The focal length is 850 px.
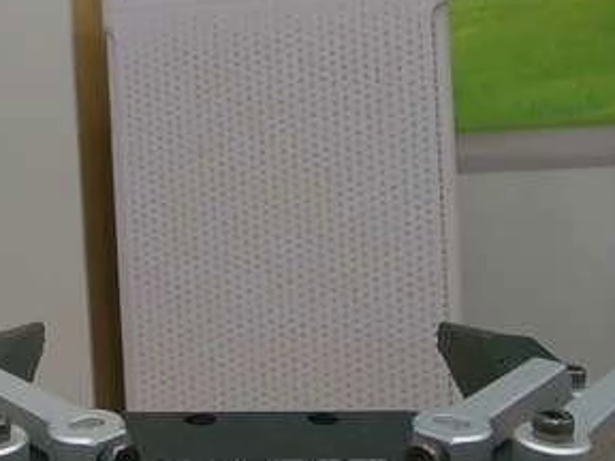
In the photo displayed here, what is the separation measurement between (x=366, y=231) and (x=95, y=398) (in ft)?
1.814

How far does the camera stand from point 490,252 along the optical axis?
1831 mm

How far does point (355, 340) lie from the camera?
134.8 cm

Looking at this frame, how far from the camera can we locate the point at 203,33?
4.294ft

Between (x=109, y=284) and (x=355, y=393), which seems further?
(x=109, y=284)

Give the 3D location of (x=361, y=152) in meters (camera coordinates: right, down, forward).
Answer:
(0.081, -0.120, 1.309)

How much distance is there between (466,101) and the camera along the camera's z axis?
70.50 inches

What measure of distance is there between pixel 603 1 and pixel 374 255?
0.809 metres

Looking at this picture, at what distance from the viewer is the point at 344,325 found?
1.347 meters

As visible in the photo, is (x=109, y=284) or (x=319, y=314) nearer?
(x=319, y=314)

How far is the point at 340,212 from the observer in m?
1.325

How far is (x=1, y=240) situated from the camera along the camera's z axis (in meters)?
1.432

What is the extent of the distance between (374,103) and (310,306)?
0.332 meters

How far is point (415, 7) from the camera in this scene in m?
1.275

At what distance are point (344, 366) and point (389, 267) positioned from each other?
0.560 ft

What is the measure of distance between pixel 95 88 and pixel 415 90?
55.4 cm

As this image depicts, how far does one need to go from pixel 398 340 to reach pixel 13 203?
686mm

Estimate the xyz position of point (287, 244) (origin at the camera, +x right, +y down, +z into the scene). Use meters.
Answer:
(-0.035, 0.021, 1.339)

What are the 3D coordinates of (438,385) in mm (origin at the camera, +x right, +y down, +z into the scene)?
(195, 234, 1345)

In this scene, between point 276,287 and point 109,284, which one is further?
point 109,284

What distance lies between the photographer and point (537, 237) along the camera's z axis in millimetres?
1815
